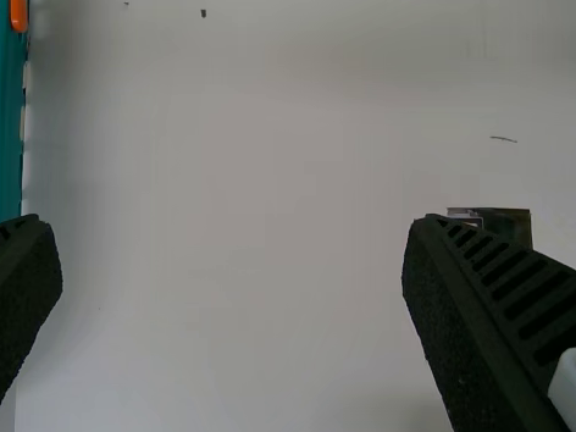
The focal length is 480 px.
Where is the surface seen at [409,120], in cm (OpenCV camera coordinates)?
(9.5, -7.5, 37.4)

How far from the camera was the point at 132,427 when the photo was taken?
1.072 ft

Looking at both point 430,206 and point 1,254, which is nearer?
point 1,254

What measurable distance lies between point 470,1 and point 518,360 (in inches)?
15.37

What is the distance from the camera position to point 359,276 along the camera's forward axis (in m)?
0.361

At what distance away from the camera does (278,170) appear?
0.355 meters

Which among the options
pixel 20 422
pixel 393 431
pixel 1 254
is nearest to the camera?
pixel 1 254

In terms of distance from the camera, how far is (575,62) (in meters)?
0.402

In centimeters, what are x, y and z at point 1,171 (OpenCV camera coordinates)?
(-16.5, -2.5, 26.4)

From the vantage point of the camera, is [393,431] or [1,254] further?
[393,431]

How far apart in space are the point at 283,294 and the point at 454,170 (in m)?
0.165

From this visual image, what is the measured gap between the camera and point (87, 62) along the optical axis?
13.23 inches

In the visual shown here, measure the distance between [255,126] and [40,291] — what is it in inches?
10.59

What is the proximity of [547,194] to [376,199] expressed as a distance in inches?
5.64

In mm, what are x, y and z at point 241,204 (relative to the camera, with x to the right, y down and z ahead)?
(-35, -9, 349)

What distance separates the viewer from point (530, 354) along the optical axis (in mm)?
75

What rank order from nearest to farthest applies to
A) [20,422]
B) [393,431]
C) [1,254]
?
[1,254]
[20,422]
[393,431]

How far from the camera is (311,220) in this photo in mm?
357

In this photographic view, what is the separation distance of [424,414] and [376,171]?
7.18 inches

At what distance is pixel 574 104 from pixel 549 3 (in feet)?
0.293

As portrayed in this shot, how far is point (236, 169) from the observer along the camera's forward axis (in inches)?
13.76

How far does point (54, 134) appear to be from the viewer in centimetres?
32.9
